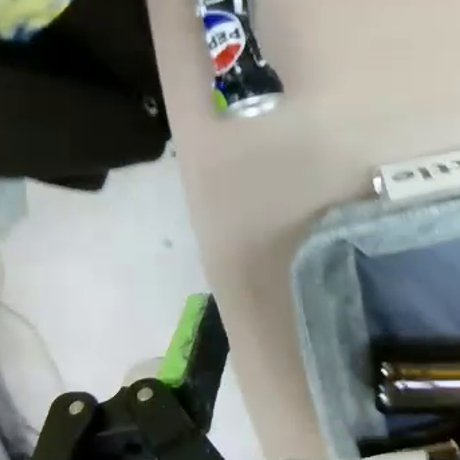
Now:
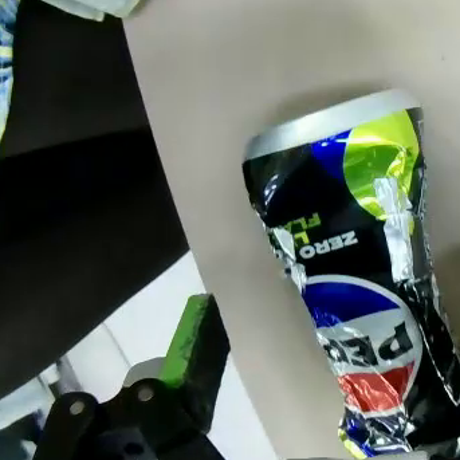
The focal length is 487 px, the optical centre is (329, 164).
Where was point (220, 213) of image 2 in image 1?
[172, 33]
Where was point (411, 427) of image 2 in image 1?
[241, 73]
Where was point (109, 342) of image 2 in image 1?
[39, 350]
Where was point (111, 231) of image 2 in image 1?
[95, 103]
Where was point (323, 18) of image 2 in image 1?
out of view
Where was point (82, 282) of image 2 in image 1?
[75, 121]
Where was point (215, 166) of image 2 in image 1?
[173, 13]
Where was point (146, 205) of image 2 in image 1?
[115, 101]
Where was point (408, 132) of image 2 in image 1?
out of view
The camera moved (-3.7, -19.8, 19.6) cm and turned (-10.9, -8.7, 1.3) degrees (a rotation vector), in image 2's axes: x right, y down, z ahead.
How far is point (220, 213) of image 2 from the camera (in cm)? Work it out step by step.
Same point in image 1: (172, 33)
Lens distortion: too large to triangulate
Depth ≈ 17.6 cm
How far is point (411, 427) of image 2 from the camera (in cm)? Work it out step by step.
Same point in image 1: (241, 73)
Lens distortion: too large to triangulate
Depth ≈ 12.1 cm
